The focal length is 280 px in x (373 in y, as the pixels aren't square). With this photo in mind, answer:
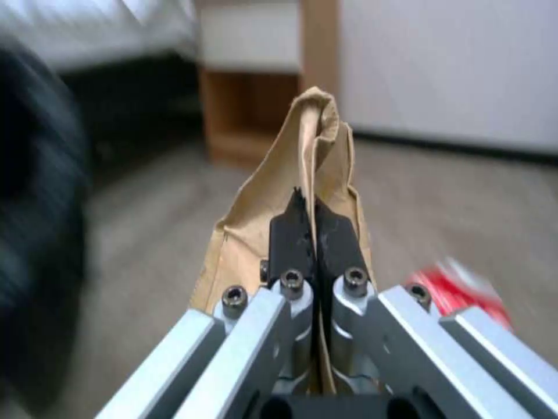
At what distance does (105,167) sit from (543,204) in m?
1.428

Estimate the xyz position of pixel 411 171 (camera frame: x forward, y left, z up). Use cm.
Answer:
(92.9, -43.5, 9.6)

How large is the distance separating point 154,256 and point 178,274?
0.303 feet

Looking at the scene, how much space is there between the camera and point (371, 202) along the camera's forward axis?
31.43 inches

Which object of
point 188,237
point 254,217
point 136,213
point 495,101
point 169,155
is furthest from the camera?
point 169,155

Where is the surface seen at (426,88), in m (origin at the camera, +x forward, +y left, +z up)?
(1.021, -0.534, 0.331)

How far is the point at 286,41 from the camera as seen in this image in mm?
797

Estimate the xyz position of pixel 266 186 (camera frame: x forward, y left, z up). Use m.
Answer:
(0.168, 0.008, 0.011)

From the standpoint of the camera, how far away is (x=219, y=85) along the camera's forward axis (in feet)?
3.495

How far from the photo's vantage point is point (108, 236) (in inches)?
29.45

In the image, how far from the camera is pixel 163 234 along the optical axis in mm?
739

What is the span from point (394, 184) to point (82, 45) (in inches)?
35.02

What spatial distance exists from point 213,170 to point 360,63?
641mm

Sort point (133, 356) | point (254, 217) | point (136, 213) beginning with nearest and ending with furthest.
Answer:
point (254, 217) → point (133, 356) → point (136, 213)

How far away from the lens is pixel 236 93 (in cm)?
116.1

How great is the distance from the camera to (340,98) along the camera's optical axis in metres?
1.171

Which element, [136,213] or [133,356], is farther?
[136,213]

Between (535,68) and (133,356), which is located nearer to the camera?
(133,356)

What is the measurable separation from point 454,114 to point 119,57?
1.112 metres

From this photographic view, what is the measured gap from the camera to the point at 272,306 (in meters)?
0.079

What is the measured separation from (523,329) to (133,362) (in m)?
0.664

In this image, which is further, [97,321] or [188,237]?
[188,237]

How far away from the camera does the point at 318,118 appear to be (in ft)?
0.462
